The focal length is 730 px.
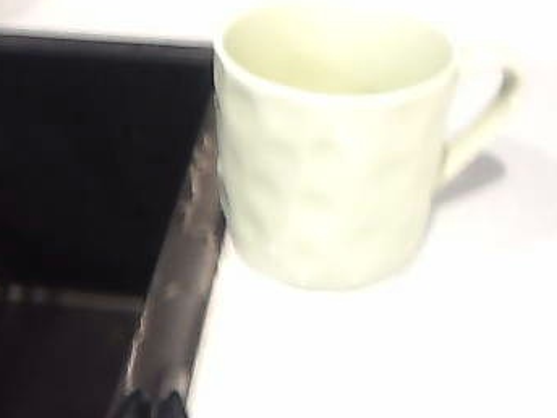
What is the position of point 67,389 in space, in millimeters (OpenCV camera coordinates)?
(-134, 114, 473)

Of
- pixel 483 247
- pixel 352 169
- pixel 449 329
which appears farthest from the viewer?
pixel 483 247

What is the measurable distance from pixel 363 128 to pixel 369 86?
8.2 centimetres

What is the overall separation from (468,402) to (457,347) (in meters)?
0.023

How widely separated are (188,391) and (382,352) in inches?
2.81

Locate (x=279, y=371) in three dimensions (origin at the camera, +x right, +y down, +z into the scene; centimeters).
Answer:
(0.0, 5.7, 26.9)

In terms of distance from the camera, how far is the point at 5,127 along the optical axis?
47.2cm

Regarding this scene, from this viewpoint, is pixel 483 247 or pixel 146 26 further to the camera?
pixel 146 26

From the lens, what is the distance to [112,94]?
0.452m

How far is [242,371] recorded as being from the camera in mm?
269

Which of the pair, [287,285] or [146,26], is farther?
[146,26]

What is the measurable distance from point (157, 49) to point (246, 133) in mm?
206

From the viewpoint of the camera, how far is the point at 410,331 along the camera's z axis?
0.934 feet

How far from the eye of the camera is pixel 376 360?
274 millimetres

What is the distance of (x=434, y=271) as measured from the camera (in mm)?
310

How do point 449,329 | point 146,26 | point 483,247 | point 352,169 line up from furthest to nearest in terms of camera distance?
point 146,26 → point 483,247 → point 449,329 → point 352,169

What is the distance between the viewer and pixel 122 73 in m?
0.443

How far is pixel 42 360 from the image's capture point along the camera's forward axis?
1.603 ft

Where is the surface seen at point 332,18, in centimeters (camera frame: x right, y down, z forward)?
(2.3, -7.9, 30.2)

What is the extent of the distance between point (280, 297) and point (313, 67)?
9.8 cm

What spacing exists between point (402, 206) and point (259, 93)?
0.225 ft

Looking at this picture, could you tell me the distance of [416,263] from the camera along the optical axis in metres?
0.312

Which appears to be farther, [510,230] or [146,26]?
[146,26]
